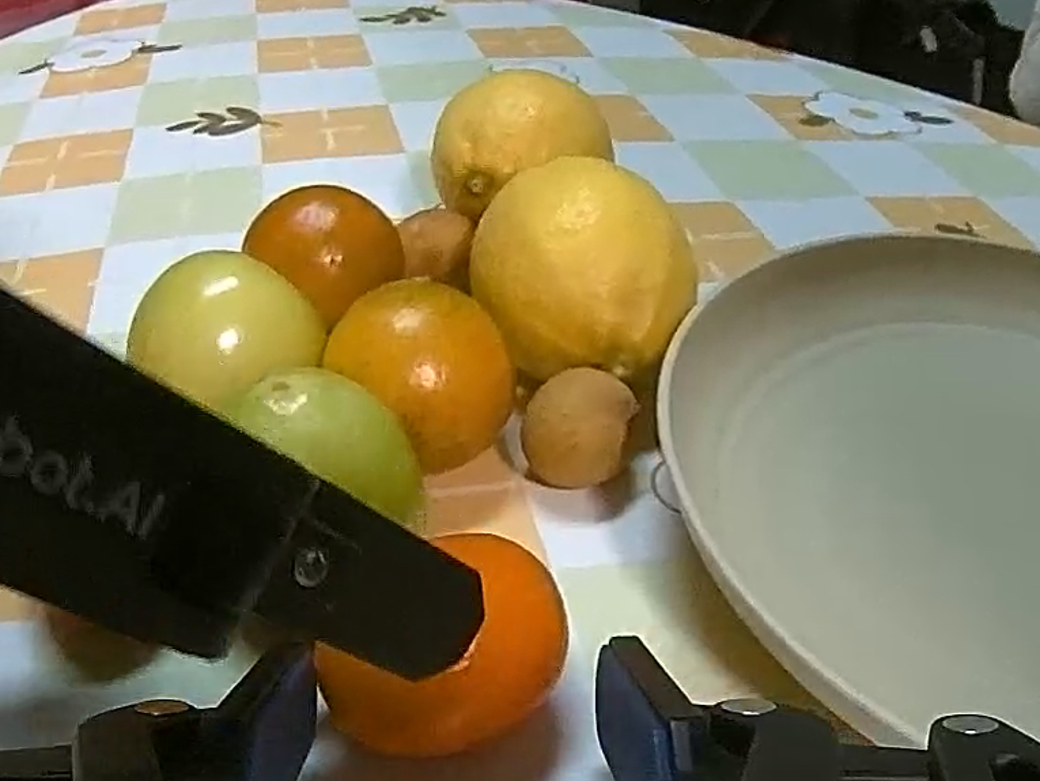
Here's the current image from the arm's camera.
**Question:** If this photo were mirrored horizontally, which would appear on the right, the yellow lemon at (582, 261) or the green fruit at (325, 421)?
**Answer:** the green fruit

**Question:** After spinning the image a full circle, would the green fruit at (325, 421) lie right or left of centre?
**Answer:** left

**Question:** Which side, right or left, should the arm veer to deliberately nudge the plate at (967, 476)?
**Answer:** right

